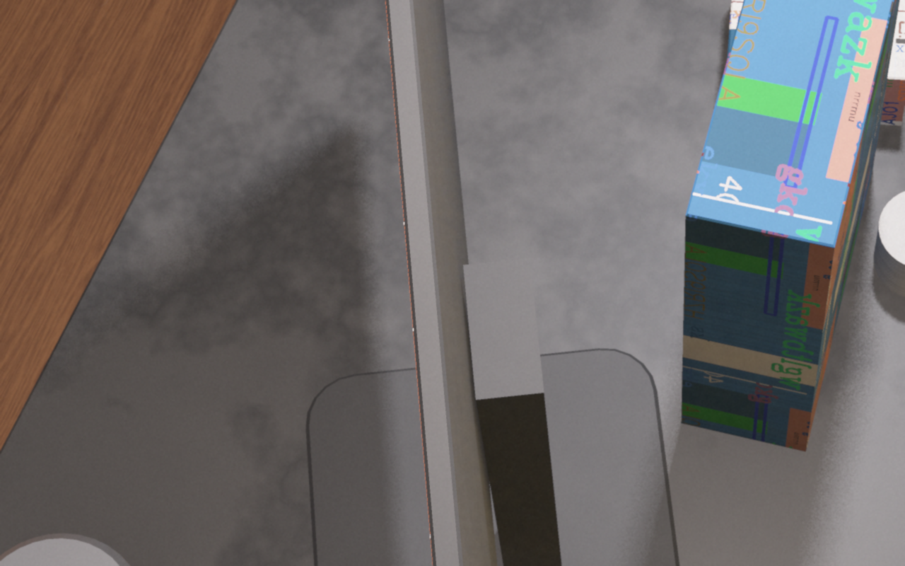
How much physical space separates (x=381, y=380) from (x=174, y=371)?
105 millimetres

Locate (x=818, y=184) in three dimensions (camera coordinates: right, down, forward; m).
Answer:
(0.147, -0.040, 1.018)

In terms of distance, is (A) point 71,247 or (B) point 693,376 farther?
(A) point 71,247

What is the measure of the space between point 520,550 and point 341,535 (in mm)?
145

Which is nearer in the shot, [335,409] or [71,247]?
[335,409]

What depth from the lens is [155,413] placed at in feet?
4.05

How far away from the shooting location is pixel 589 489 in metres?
1.19

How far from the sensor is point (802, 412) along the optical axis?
45.69 inches

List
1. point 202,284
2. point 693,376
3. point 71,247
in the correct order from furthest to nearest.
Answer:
point 71,247, point 202,284, point 693,376

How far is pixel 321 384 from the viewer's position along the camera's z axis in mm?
1236

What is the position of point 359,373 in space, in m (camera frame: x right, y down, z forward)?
(-0.045, 0.044, 1.237)

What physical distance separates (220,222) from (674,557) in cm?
29.0

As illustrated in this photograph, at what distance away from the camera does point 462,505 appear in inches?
28.09

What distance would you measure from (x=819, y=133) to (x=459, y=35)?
1.083 ft

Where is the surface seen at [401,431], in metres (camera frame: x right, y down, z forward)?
(-0.025, 0.071, 1.211)

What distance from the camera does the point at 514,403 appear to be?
0.93 meters

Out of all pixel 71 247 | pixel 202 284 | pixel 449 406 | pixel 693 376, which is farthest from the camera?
pixel 71 247

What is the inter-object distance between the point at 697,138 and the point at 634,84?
0.147 feet

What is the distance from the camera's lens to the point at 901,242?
120.9 cm

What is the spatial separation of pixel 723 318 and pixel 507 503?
5.58 inches

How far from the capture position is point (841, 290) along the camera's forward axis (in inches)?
47.28

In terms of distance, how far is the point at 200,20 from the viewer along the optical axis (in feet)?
7.20

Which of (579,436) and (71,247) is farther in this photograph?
(71,247)
